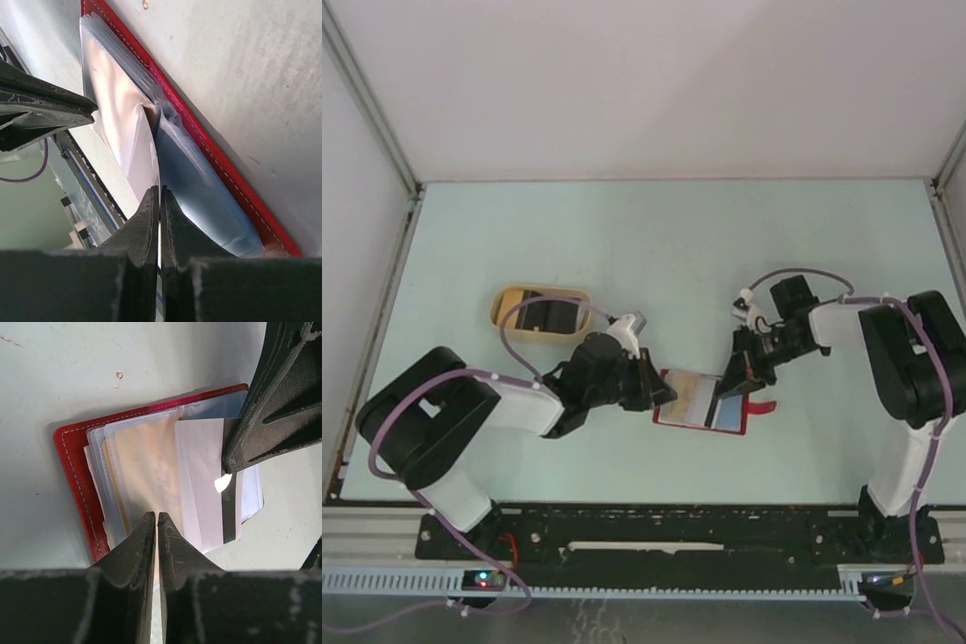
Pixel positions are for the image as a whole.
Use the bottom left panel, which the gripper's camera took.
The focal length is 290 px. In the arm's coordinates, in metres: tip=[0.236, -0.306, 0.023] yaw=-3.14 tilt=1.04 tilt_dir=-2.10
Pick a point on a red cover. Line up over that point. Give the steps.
Red cover: at (74, 470)
Going straight down, the gripper lands at: (133, 514)
Error right in the picture ≈ -0.037 m
Error up in the picture ≈ 0.025 m
Picture right, in the arm's axes = (cos(yaw), sin(yaw)) = (cos(-3.14), sin(-3.14)) = (-1.000, -0.002)
Picture up, in the arm's axes = (-sin(yaw), cos(yaw)) = (0.002, -1.000)
Move = error right × picture right + error up × picture up = -0.037 × (-1.000, -0.002) + 0.025 × (0.002, -1.000) = (0.037, -0.025) m
Goal = tip + move = (0.236, -0.306) + (0.037, -0.025) = (0.273, -0.331) m
Length of the move = √(0.037² + (-0.025)²) = 0.045 m
Lined up before the move (within 0.02 m)? 0.045 ≥ 0.02, so no
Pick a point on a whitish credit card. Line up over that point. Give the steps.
Whitish credit card: at (204, 490)
Going straight down, the gripper lands at: (133, 514)
Error right in the picture ≈ 0.045 m
Error up in the picture ≈ 0.012 m
Picture right, in the arm's axes = (cos(yaw), sin(yaw)) = (cos(-3.14), sin(-3.14)) = (-1.000, -0.002)
Picture up, in the arm's axes = (-sin(yaw), cos(yaw)) = (0.002, -1.000)
Move = error right × picture right + error up × picture up = 0.045 × (-1.000, -0.002) + 0.012 × (0.002, -1.000) = (-0.045, -0.012) m
Goal = tip + move = (0.236, -0.306) + (-0.045, -0.012) = (0.191, -0.318) m
Length of the move = √((-0.045)² + (-0.012)²) = 0.047 m
Lined up before the move (within 0.02 m)? 0.047 ≥ 0.02, so no
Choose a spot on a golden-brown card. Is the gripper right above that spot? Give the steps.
Golden-brown card: at (144, 463)
Going straight down, the gripper lands at: (133, 514)
Error right in the picture ≈ -0.003 m
Error up in the picture ≈ 0.028 m
Picture right, in the arm's axes = (cos(yaw), sin(yaw)) = (cos(-3.14), sin(-3.14)) = (-1.000, -0.002)
Picture up, in the arm's axes = (-sin(yaw), cos(yaw)) = (0.002, -1.000)
Move = error right × picture right + error up × picture up = -0.003 × (-1.000, -0.002) + 0.028 × (0.002, -1.000) = (0.003, -0.028) m
Goal = tip + move = (0.236, -0.306) + (0.003, -0.028) = (0.239, -0.334) m
Length of the move = √(0.003² + (-0.028)²) = 0.028 m
Lined up (within 0.02 m)? 0.028 ≥ 0.02, so no
